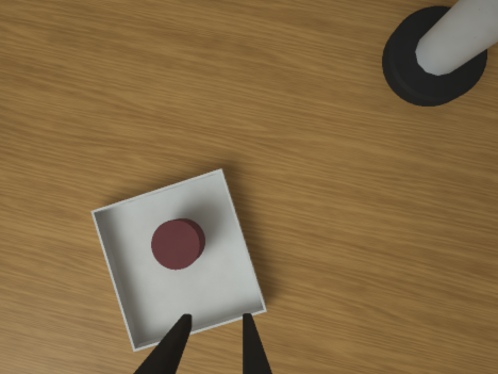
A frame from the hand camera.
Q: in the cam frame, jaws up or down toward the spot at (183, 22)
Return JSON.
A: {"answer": "up"}
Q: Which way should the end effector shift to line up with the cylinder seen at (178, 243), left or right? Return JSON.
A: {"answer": "left"}
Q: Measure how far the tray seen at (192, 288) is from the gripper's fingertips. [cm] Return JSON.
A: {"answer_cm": 21.2}
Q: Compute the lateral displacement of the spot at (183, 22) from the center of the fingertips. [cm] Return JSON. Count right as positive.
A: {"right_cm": -5.0}
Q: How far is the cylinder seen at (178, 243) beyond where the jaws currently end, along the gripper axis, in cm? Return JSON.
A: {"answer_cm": 17.6}
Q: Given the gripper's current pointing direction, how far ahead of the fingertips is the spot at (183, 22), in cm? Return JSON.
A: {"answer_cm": 21.0}
